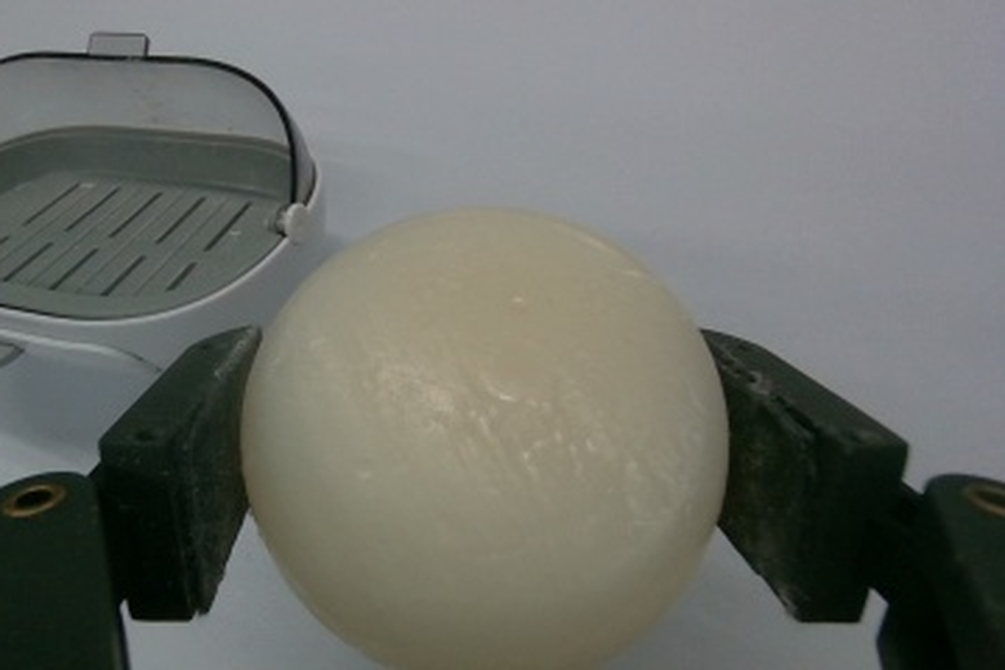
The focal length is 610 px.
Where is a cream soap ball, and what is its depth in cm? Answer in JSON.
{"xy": [484, 425], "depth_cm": 6.9}
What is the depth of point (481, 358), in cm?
7.3
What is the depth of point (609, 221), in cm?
19.2
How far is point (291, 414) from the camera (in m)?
0.07
